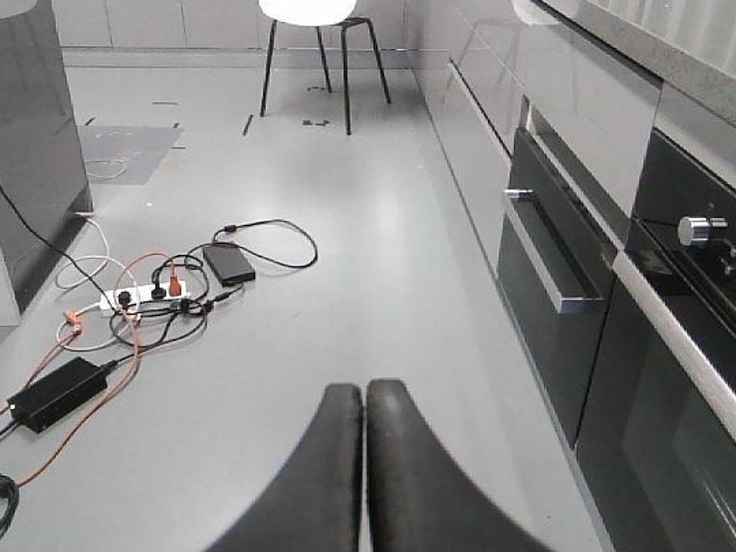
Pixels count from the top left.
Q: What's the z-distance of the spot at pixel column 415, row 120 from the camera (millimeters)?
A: Close to 3075mm.
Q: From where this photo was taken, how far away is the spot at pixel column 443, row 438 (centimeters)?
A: About 138.4cm from the camera.
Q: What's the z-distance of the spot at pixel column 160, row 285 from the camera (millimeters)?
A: Somewhere near 1764mm.
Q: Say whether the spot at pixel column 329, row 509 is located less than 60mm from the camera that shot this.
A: No.
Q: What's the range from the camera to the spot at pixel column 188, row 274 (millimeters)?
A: The depth is 1896mm.
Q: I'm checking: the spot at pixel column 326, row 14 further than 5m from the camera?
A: No.
